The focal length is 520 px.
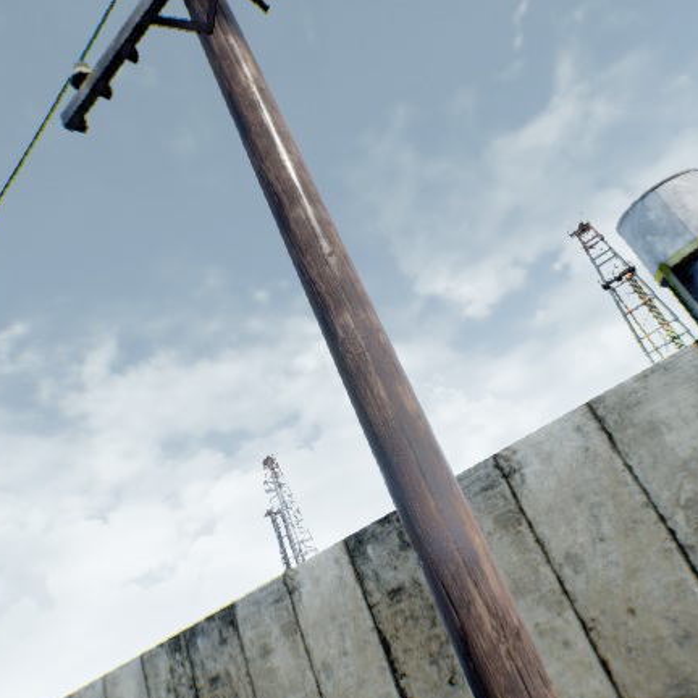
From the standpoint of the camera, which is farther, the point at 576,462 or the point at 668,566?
the point at 576,462

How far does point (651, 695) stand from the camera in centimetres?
467

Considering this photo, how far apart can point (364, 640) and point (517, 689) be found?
603 cm

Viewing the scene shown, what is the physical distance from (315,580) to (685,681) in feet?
14.5

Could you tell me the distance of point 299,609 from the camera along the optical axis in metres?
7.35

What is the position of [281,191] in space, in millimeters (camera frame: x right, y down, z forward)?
(-258, -630, 2071)

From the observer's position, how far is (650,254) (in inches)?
831

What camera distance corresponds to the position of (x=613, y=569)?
499 centimetres

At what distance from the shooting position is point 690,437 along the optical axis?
4704 mm

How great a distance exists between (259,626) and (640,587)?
5.32 m

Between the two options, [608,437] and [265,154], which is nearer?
[265,154]

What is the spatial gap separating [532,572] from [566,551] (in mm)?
453

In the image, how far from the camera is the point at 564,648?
5.19 metres

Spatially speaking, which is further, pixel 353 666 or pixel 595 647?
pixel 353 666

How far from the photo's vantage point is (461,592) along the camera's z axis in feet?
4.69

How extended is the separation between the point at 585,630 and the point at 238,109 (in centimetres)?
558

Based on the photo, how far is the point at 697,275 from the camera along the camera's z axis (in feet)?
65.0

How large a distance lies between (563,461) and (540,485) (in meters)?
0.37

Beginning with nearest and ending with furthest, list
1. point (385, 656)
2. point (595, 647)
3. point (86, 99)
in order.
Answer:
1. point (86, 99)
2. point (595, 647)
3. point (385, 656)

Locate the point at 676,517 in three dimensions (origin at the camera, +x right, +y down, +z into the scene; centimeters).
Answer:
(312, 160, 471)

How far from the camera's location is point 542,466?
18.2 feet

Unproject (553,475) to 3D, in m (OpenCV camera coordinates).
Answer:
(2.22, 1.36, 5.45)

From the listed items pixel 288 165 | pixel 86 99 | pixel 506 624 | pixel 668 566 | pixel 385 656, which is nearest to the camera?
pixel 506 624
